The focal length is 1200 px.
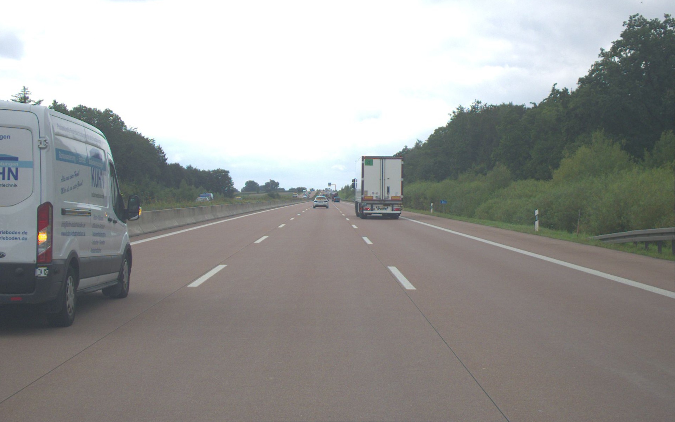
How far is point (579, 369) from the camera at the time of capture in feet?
35.0

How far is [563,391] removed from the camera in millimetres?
9545

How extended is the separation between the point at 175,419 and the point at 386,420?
1443 millimetres

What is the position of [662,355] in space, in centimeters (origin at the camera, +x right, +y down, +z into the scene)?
(318, 144, 1168)

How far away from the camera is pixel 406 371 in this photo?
1056cm

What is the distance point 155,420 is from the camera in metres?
8.18

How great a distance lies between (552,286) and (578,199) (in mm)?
41977

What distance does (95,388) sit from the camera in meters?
9.46

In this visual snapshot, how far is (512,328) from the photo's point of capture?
45.9 feet

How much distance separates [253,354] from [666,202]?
112 feet

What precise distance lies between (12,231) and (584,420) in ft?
17.4

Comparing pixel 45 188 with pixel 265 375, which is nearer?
pixel 265 375

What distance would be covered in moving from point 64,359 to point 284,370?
2125 millimetres

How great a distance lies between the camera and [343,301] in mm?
17218

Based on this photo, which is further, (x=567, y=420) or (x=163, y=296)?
(x=163, y=296)

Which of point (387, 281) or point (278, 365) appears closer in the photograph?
point (278, 365)

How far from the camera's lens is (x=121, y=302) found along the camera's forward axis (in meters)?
16.8

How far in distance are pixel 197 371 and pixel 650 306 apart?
859 cm

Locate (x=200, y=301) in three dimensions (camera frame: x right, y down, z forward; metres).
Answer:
(-1.90, 1.32, 17.01)

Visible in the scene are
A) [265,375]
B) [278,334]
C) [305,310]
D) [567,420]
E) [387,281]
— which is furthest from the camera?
[387,281]

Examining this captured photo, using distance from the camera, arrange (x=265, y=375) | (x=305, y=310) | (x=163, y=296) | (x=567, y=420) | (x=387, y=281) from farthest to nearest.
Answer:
1. (x=387, y=281)
2. (x=163, y=296)
3. (x=305, y=310)
4. (x=265, y=375)
5. (x=567, y=420)

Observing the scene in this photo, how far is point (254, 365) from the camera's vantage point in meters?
10.9

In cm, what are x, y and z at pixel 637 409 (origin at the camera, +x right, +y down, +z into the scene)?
(221, 147, 881)
